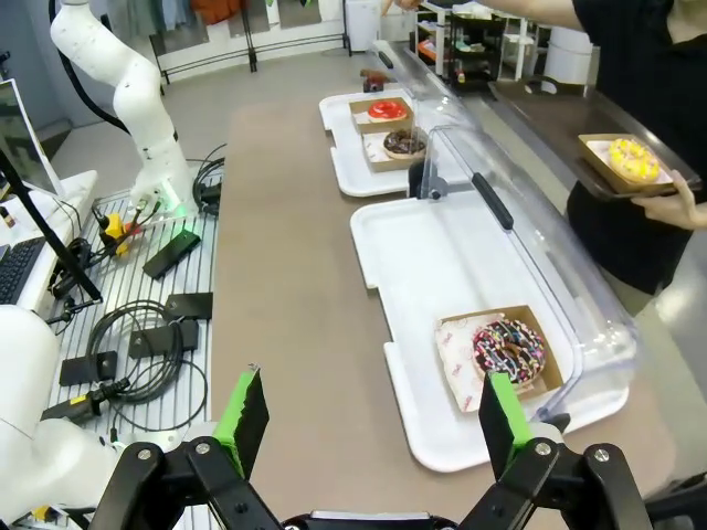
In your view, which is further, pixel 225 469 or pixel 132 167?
pixel 132 167

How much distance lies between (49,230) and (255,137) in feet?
1.831

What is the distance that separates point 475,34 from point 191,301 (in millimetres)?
3220

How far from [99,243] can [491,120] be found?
2.675 metres

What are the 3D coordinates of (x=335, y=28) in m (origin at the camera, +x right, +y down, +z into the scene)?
(-0.200, -2.574, 3.660)

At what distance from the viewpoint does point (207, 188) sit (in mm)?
1019

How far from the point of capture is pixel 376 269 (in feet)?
1.972

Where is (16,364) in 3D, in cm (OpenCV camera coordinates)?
(-32.7, 8.8, 28.0)

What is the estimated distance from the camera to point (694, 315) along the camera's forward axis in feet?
4.943

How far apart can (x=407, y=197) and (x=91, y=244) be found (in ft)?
2.808

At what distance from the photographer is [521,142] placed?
8.173 feet

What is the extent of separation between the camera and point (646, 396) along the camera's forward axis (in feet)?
1.443

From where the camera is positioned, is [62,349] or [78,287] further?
[78,287]

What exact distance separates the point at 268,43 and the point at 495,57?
2303 millimetres

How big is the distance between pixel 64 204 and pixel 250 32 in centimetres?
343.4

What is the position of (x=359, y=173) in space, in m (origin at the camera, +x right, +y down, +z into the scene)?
(0.010, -0.200, 0.789)

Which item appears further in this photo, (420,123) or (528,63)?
(528,63)

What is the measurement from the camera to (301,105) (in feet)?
3.486

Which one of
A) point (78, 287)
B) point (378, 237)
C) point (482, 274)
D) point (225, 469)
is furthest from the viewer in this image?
point (78, 287)

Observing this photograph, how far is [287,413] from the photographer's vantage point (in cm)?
48.0

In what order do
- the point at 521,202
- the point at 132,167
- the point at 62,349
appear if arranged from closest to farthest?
the point at 521,202
the point at 62,349
the point at 132,167

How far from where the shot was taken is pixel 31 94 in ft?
9.252

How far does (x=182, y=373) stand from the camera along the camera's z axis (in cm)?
68.9
